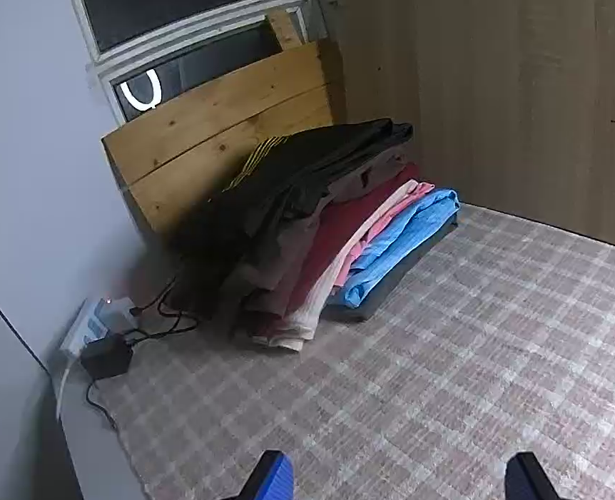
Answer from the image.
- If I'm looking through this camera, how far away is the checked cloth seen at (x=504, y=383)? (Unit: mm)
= 335
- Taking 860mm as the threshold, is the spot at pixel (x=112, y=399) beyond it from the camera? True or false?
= false
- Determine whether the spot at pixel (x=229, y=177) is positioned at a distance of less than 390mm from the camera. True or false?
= false
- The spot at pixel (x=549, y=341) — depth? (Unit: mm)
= 357
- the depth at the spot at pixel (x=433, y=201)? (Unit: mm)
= 536
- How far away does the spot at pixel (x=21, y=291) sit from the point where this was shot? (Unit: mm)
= 630
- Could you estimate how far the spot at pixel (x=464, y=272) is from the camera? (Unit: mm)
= 484
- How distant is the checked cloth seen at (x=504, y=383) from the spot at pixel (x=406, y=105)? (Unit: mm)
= 453
